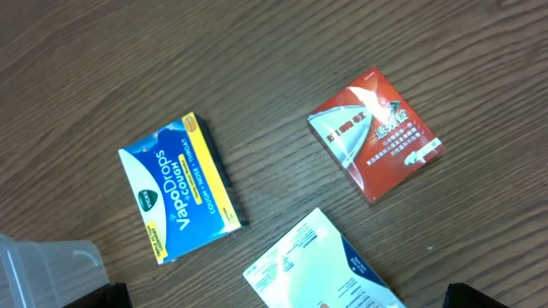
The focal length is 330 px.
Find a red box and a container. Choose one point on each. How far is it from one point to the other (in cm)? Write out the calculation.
Red box: at (373, 133), depth ≈ 25.9 cm
Container: at (24, 278), depth ≈ 22.7 cm
Gap across the image ≈ 27.3 cm
Depth gap = 25.9 − 22.7 = 3.2 cm
Total distance = √(gap across the image² + depth gap²) = √(27.3² + 3.2²) = 27.5 cm
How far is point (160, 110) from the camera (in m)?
0.328
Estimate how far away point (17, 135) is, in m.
0.357
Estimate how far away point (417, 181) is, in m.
0.277
